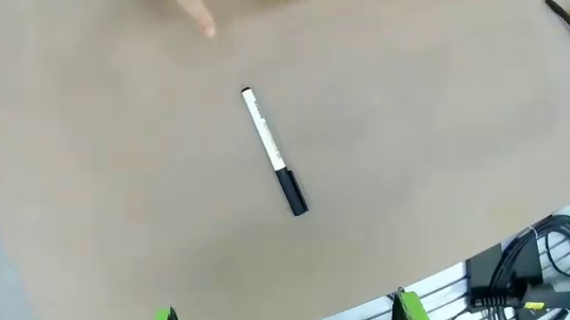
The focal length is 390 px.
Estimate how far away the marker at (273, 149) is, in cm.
39.0
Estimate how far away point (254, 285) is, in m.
0.405
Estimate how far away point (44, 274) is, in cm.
43.2
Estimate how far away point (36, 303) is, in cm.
44.3
